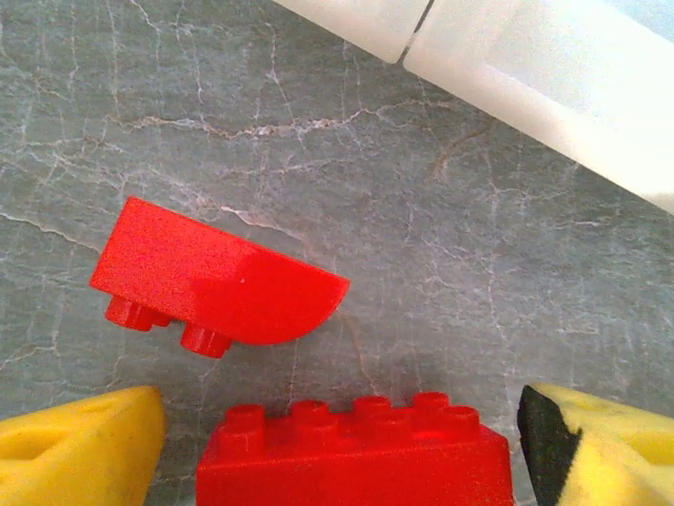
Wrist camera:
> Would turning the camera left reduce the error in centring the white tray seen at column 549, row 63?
no
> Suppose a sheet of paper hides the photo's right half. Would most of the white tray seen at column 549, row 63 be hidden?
yes
